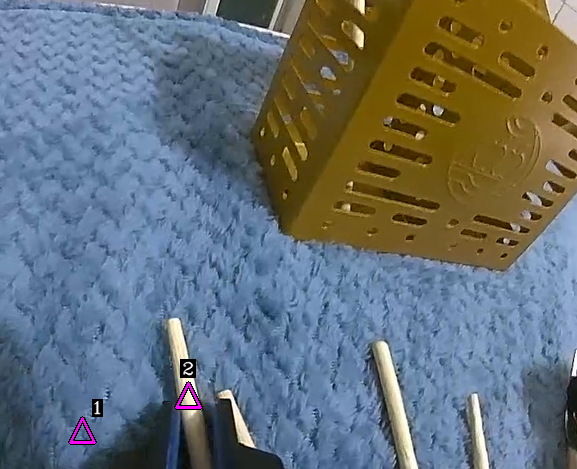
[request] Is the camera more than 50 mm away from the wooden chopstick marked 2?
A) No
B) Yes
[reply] B) Yes
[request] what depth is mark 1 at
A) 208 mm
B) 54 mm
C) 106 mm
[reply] C) 106 mm
